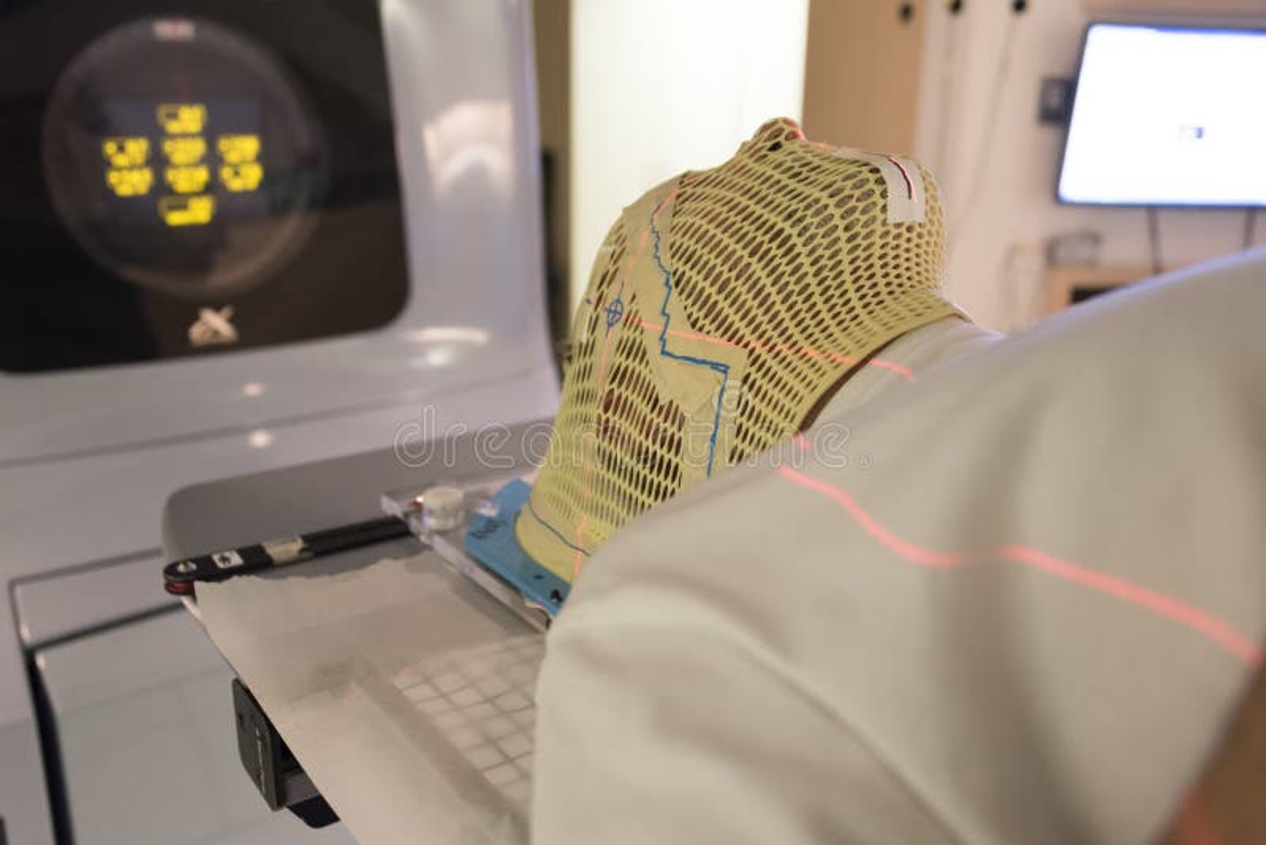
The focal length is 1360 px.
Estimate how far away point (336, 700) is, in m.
1.041
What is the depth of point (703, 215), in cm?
108.5
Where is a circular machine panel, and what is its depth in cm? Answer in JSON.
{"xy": [182, 157], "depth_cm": 146.6}
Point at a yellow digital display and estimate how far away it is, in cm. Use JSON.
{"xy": [184, 163], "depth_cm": 146.9}
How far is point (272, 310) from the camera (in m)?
1.564
